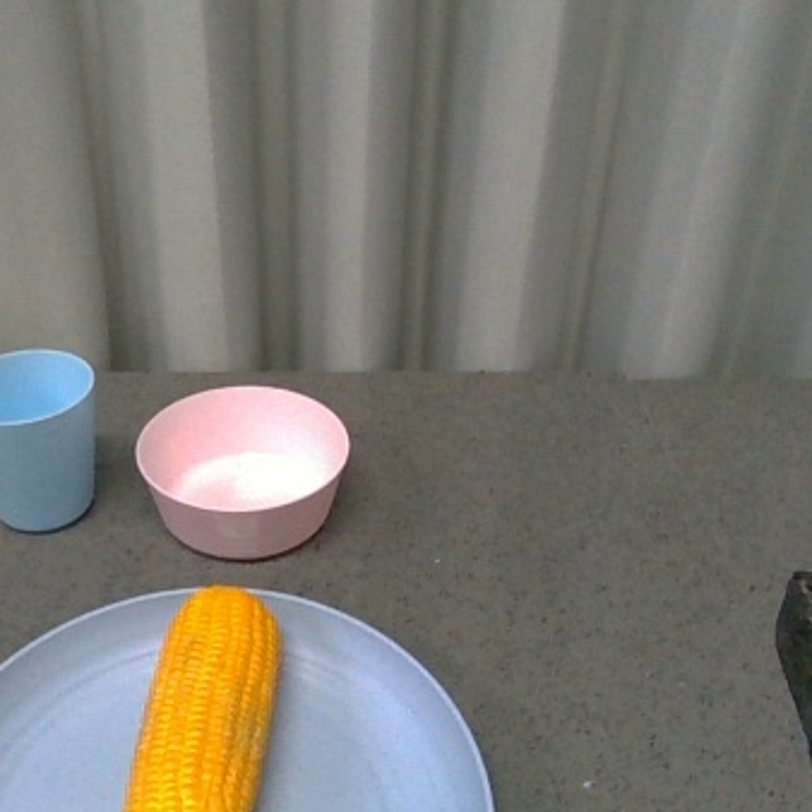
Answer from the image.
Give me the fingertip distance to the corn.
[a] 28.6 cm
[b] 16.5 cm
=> a
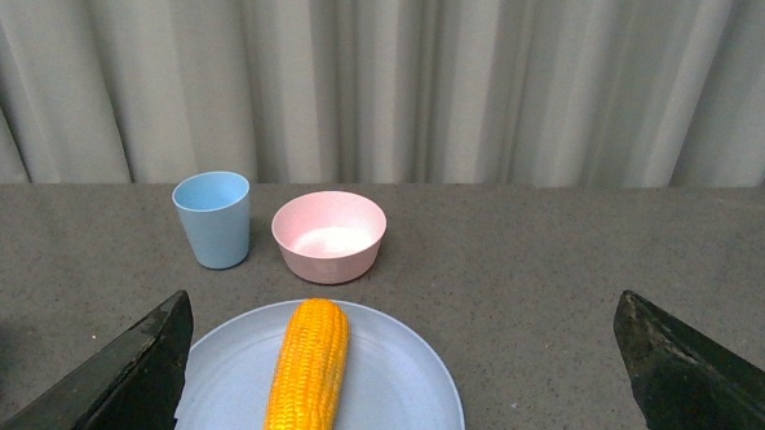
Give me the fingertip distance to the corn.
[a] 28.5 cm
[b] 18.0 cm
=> a
